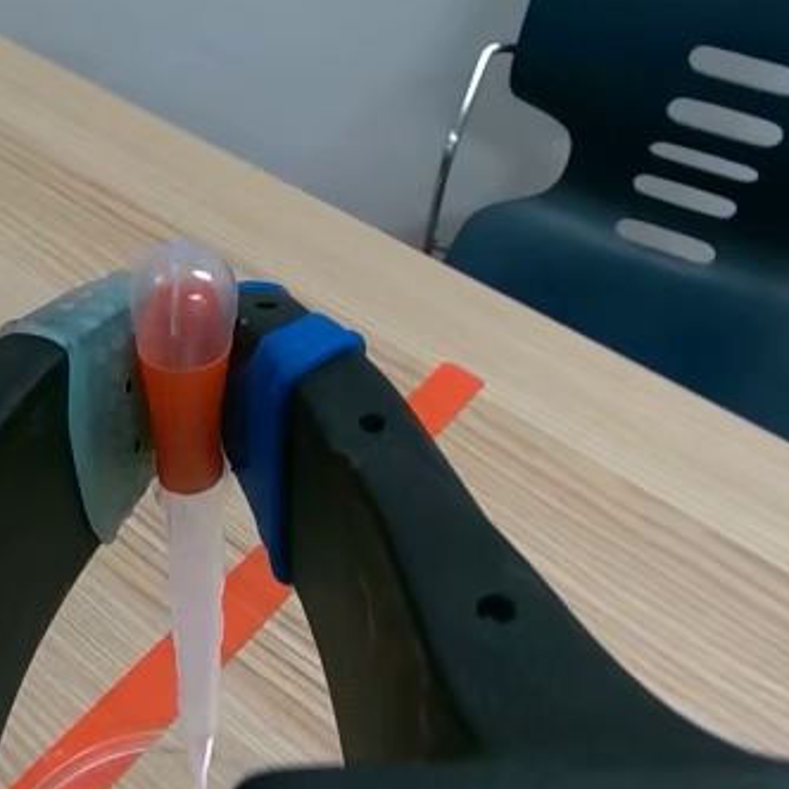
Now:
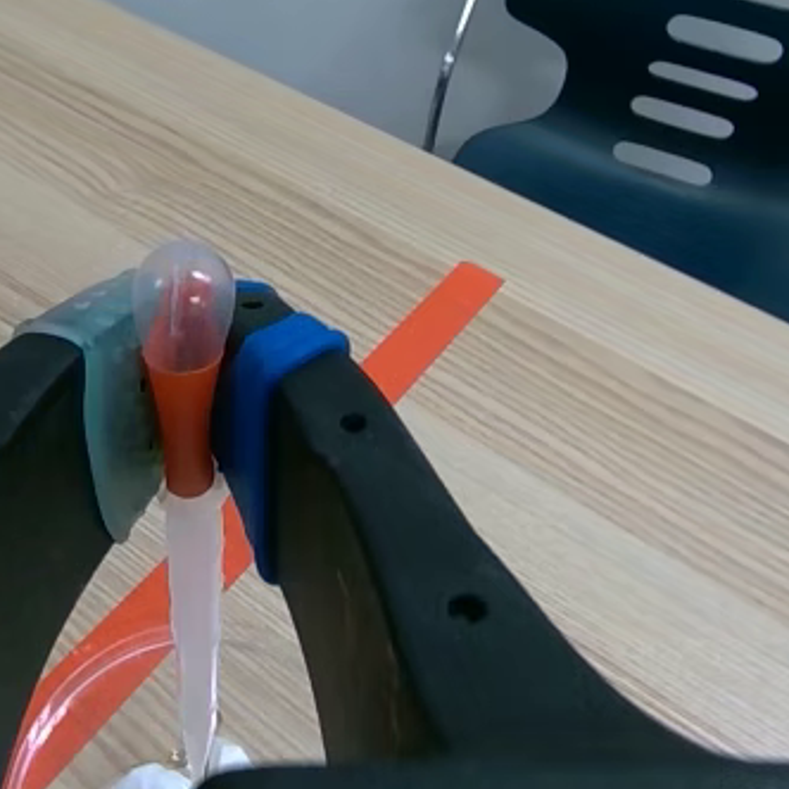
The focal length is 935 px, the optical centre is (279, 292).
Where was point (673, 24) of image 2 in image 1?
[674, 107]
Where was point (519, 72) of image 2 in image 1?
[524, 149]
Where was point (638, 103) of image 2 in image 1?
[640, 181]
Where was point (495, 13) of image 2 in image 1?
[499, 92]
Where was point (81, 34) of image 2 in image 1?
[87, 126]
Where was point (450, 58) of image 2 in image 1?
[454, 136]
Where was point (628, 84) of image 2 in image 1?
[630, 163]
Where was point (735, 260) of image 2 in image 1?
[737, 339]
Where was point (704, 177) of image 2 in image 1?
[707, 255]
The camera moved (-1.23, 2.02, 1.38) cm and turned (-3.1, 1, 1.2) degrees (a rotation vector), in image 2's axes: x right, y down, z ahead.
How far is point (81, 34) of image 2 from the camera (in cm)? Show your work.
Same point in image 1: (87, 126)
Lens distortion: small
Corrected for the turn = (87, 126) rotated by (3.1, -1, -1.2) degrees = (64, 77)
Disparity in y = 77 − 34 = 43 px
Pixels from centre = 77 − 292 = -215 px
Depth = (focal length × move down − pixels from centre × move ahead) ÷ disparity = (935 × 2.02 − (-215) × 1.38) ÷ 43 = (1888.7 − (-296.7)) ÷ 43 = 2185.4 ÷ 43 = 50.8 cm
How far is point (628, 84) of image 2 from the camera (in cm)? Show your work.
Same point in image 1: (630, 163)
Lens distortion: small
Corrected for the turn = (630, 163) rotated by (3.1, -1, -1.2) degrees = (611, 105)
Disparity in y = 105 − 84 = 21 px
Pixels from centre = 105 − 292 = -187 px
Depth = (focal length × move down − pixels from centre × move ahead) ÷ disparity = (935 × 2.02 − (-187) × 1.38) ÷ 21 = (1888.7 − (-258.06)) ÷ 21 = 2146.76 ÷ 21 = 102.2 cm
